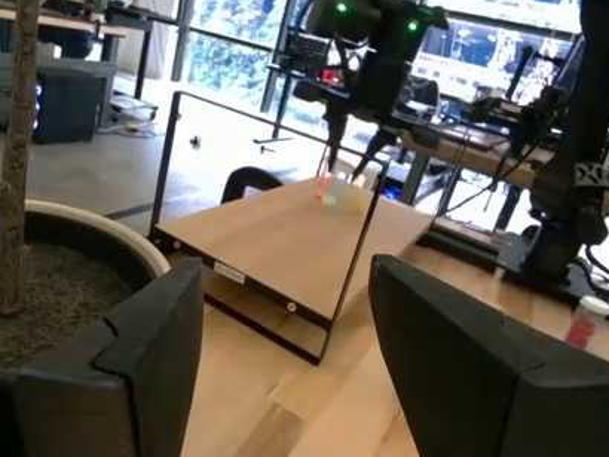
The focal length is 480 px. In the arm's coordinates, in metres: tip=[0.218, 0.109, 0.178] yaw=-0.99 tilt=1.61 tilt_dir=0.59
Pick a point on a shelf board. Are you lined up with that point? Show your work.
Shelf board: at (282, 250)
Spot straight below the gripper: below the picture
Error right in the picture ~ 0.068 m
Error up in the picture ~ 0.356 m
Picture right, in the arm's axes = (cos(yaw), sin(yaw)) = (cos(-0.99), sin(-0.99)) = (0.549, -0.836)
Picture up, in the arm's axes = (-sin(yaw), cos(yaw)) = (0.836, 0.549)
Move = error right * picture right + error up * picture up = 0.068 * (0.549, -0.836) + 0.356 * (0.836, 0.549) = (0.335, 0.139) m
Goal = tip + move = (0.218, 0.109) + (0.335, 0.139) = (0.553, 0.248) m
Length of the move = sqrt(0.335**2 + 0.139**2) = 0.363 m
Lined up (within 0.02 m)? 0.363 >= 0.02, so no
